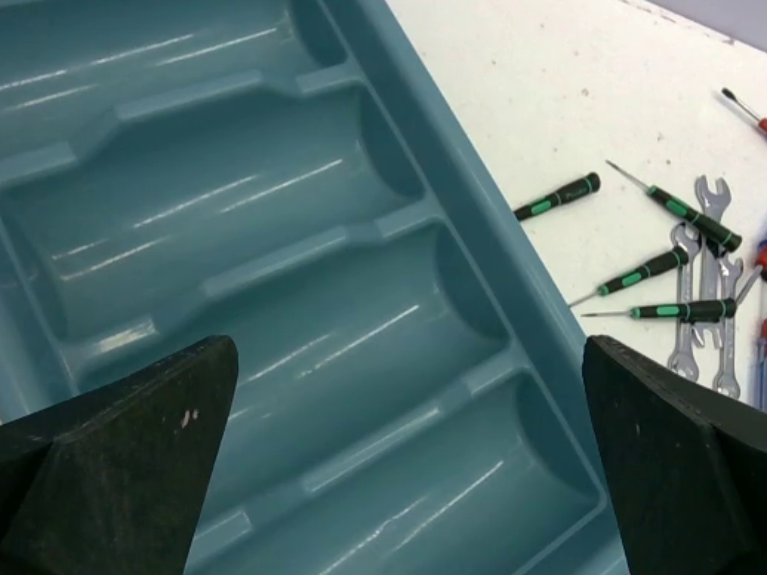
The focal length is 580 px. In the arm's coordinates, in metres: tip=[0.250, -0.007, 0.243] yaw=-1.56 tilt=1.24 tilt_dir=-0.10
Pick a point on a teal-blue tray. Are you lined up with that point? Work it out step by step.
Teal-blue tray: pixel (208, 143)
Where the gripper would land, going straight down: (305, 430)
Error right in the picture ≈ -0.078 m
Error up in the picture ≈ 0.181 m
Picture right, in the arm's axes = (cos(yaw), sin(yaw)) = (cos(-1.56), sin(-1.56)) = (0.011, -1.000)
Picture up, in the arm's axes = (-sin(yaw), cos(yaw)) = (1.000, 0.011)
Move = error right × picture right + error up × picture up = -0.078 × (0.011, -1.000) + 0.181 × (1.000, 0.011) = (0.180, 0.080) m
Goal = tip + move = (0.250, -0.007) + (0.180, 0.080) = (0.430, 0.073) m
Length of the move = √(0.180² + 0.080²) = 0.197 m
Lined up (within 0.02 m)? 0.197 ≥ 0.02, so no
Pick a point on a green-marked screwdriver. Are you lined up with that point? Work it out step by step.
Green-marked screwdriver: pixel (698, 311)
Where the gripper would land, going straight down: (305, 430)
Error right in the picture ≈ 0.328 m
Error up in the picture ≈ 0.106 m
Picture right, in the arm's axes = (cos(yaw), sin(yaw)) = (cos(-1.56), sin(-1.56)) = (0.011, -1.000)
Picture up, in the arm's axes = (-sin(yaw), cos(yaw)) = (1.000, 0.011)
Move = error right × picture right + error up × picture up = 0.328 × (0.011, -1.000) + 0.106 × (1.000, 0.011) = (0.110, -0.327) m
Goal = tip + move = (0.250, -0.007) + (0.110, -0.327) = (0.360, -0.334) m
Length of the move = √(0.110² + (-0.327)²) = 0.345 m
Lined up (within 0.02 m)? 0.345 ≥ 0.02, so no
